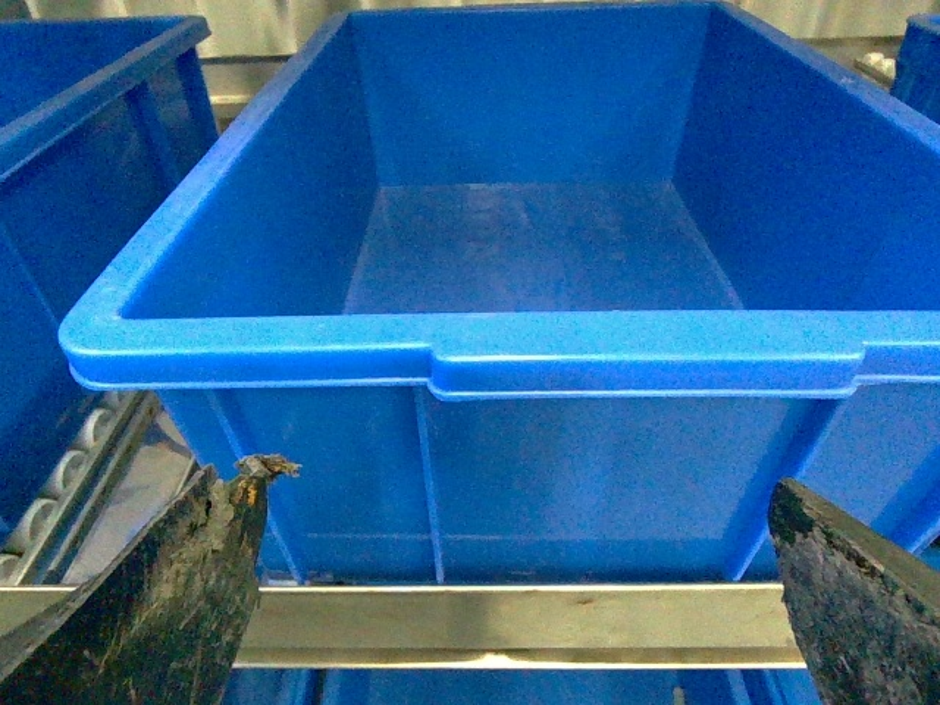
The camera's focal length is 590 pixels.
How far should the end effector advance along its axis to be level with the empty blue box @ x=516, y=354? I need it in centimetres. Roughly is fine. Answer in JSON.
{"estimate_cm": 6}
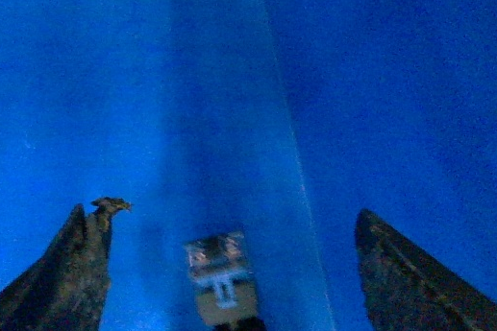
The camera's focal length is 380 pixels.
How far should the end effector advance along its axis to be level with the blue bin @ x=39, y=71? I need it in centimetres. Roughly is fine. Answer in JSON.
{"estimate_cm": 18}
